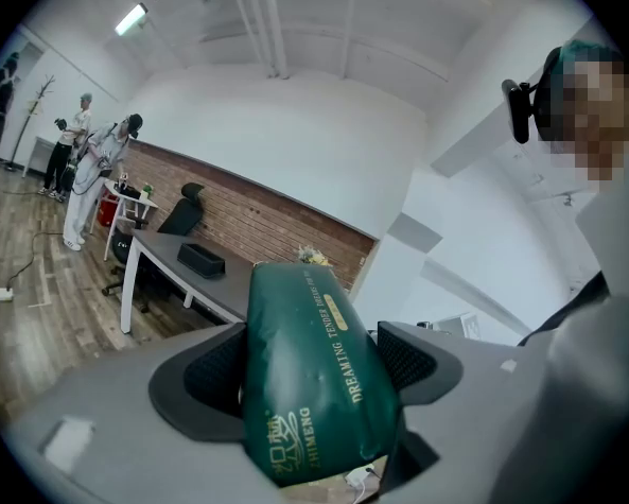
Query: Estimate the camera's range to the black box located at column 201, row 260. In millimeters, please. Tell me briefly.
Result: I'd estimate 645 millimeters.
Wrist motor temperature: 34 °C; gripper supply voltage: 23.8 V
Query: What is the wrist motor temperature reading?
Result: 34 °C
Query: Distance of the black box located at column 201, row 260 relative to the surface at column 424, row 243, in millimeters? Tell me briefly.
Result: Somewhere around 1441 millimeters.
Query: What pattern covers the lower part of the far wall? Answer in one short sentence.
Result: It has a reddish-brown brick pattern.
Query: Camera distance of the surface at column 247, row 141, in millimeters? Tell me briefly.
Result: Roughly 1252 millimeters.
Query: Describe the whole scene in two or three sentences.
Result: A gripper holds a green packet with gold lettering in a bright room with white walls, a brick section and a wood-look floor. Behind it are a desk with a black tray on top and a black office chair. People stand at the left, and another person with a blurred face is close by at the right.
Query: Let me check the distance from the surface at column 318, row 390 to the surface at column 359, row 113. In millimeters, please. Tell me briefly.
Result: 1903 millimeters or so.
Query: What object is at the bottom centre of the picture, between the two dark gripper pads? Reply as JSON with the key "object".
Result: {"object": "green packet"}
